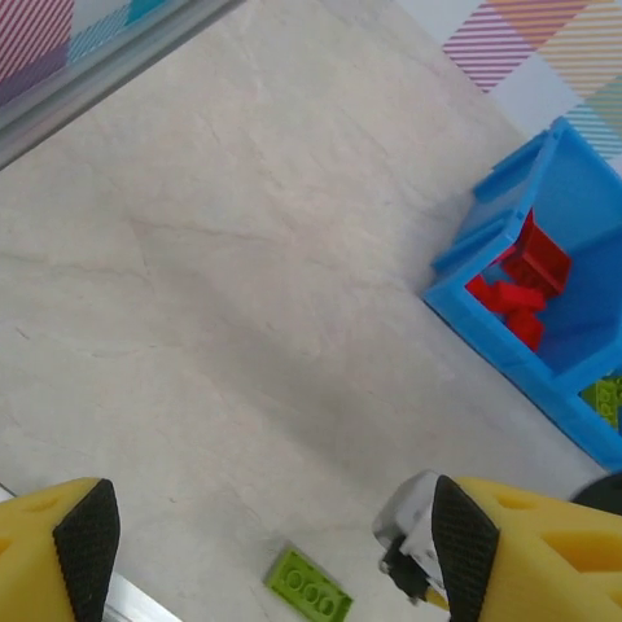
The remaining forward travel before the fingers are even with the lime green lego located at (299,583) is 172 millimeters.
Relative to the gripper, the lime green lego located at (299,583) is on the right.
